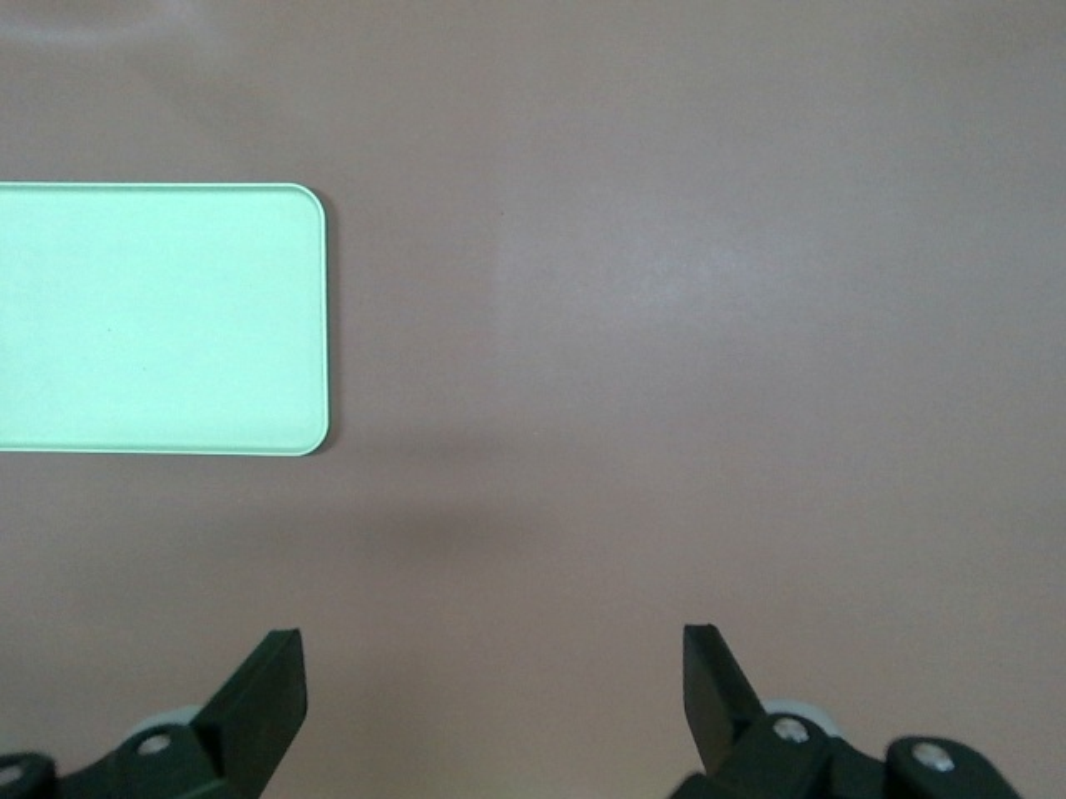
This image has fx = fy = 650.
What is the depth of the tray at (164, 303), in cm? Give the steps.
Real span ≈ 26.5 cm
Edges: (164, 185), (164, 451)
Span in pixels = 451 - 185 = 266 px
Depth = focal length × real span / span in pixels = 650 × 26.5 / 266 = 64.8 cm
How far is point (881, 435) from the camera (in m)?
0.628
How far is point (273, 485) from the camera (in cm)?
65.6
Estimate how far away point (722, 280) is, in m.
0.620
